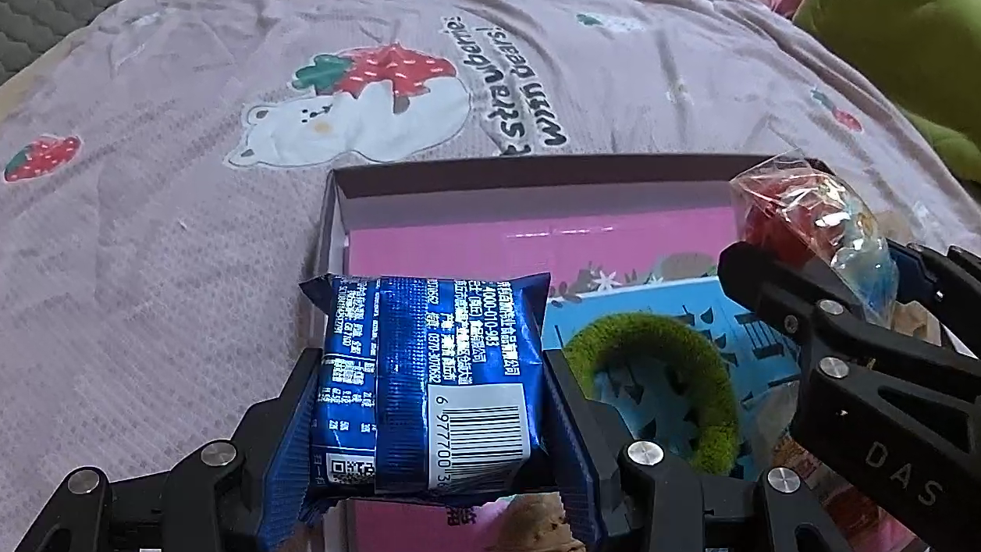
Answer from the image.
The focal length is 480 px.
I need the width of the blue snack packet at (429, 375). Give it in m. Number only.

0.050

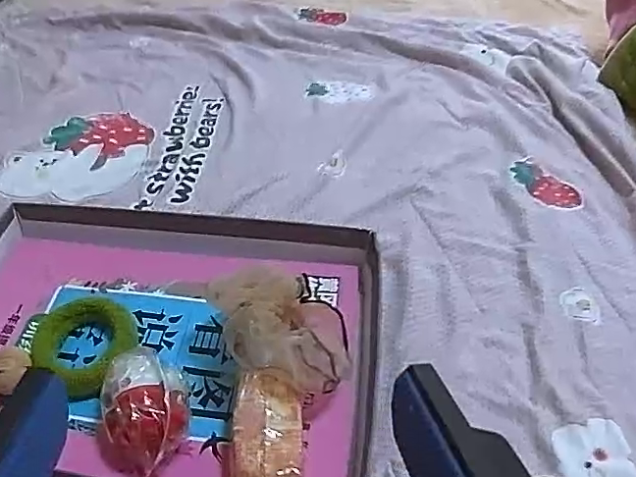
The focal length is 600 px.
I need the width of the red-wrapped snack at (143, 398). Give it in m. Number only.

0.053

